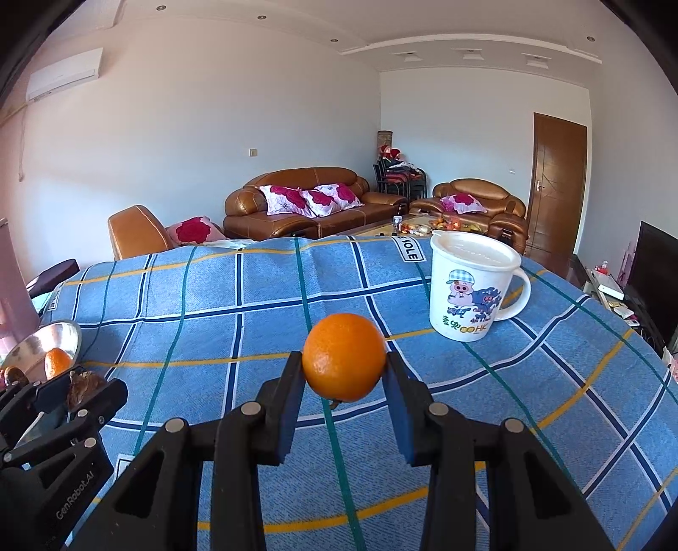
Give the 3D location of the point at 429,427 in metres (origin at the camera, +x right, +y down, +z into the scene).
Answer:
(0.028, 0.043, 0.071)

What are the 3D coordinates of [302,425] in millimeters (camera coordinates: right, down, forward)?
(-29, 98, 172)

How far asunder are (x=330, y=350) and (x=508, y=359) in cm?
21.9

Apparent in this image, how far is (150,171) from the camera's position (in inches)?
66.40

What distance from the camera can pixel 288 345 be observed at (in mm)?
257

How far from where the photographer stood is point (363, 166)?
3.860 meters

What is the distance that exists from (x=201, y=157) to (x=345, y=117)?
2.288 metres

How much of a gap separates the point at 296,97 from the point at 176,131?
1.593 m

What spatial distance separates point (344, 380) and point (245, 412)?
40 mm

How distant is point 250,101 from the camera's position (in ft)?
7.102

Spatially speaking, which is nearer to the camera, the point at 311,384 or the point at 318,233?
the point at 311,384

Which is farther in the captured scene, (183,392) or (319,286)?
(319,286)

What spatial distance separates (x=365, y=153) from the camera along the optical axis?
3.828m

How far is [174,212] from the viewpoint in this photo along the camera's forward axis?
2.023 meters

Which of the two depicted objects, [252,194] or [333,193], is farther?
[333,193]

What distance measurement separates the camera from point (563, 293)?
237mm

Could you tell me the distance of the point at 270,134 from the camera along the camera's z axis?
8.299ft
